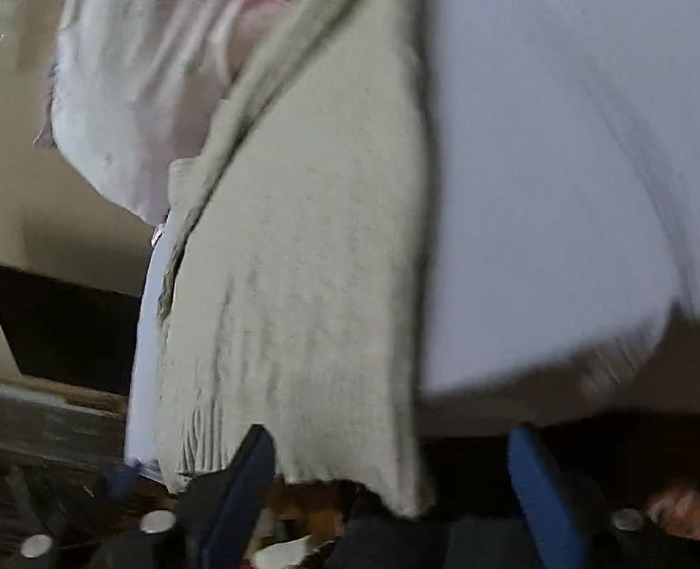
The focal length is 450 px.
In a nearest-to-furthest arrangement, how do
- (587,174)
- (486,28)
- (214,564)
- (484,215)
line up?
(214,564)
(587,174)
(484,215)
(486,28)

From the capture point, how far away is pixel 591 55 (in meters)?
0.106

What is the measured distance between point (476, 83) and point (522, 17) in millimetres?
33

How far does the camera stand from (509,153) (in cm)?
12.5

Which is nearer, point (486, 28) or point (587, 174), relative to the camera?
point (587, 174)

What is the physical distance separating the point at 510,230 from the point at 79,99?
2.317ft

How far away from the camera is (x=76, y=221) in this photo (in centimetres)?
103.6

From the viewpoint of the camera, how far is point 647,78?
89mm

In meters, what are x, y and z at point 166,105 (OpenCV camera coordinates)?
(-0.256, -0.248, 0.548)

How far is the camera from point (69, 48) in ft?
1.643

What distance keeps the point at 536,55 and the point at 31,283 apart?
4.413 feet

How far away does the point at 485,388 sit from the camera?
11.5 centimetres

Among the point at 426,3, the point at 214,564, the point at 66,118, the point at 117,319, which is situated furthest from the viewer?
the point at 117,319

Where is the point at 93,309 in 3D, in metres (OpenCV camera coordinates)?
(-0.776, 0.058, 1.190)

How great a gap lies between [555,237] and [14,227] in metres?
1.322

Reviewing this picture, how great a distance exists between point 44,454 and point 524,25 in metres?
3.671

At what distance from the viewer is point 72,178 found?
0.901m

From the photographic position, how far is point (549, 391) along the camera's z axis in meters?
0.113

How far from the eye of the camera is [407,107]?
0.167 m

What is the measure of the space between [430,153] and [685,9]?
0.104 metres

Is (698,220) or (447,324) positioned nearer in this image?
(698,220)

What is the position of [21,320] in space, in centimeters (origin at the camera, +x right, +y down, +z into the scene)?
(-111.6, 9.0, 121.2)
